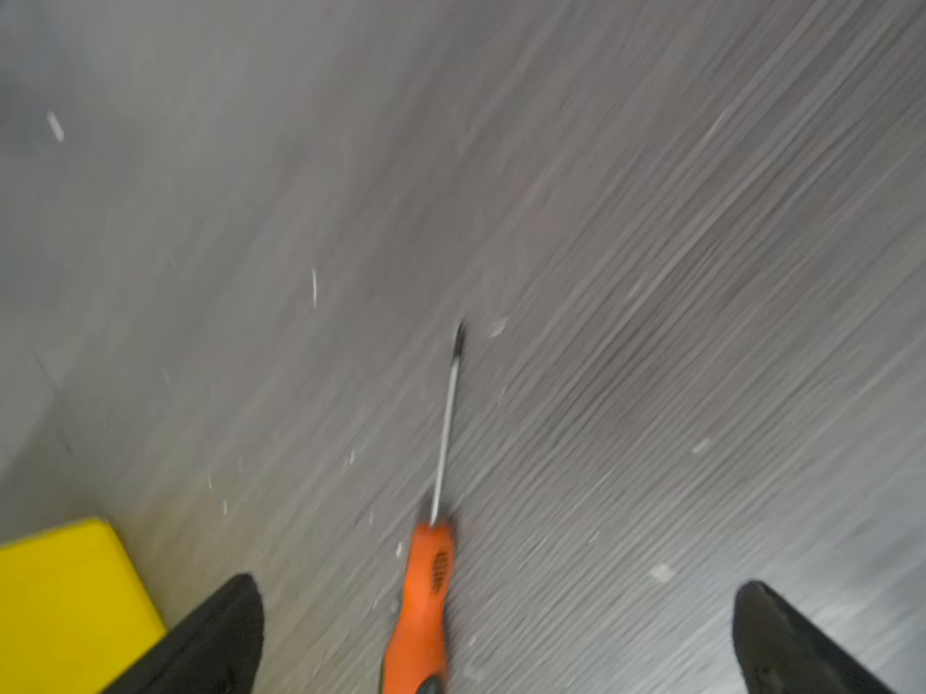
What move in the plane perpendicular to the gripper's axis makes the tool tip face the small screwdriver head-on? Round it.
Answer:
left: 3 centimetres, then down: 10 centimetres
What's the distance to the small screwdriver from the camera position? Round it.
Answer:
about 18 centimetres
